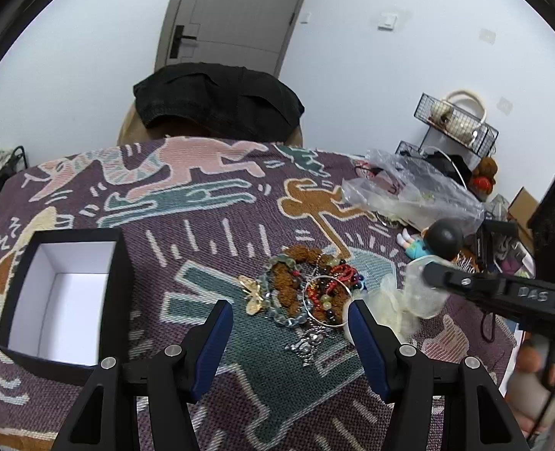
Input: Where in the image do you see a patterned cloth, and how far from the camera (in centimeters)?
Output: (249, 214), 31 centimetres
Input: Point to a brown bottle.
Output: Not found.
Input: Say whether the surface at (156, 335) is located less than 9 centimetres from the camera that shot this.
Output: Nope.
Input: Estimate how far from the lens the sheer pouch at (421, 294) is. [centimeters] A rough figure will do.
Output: Approx. 16 centimetres.
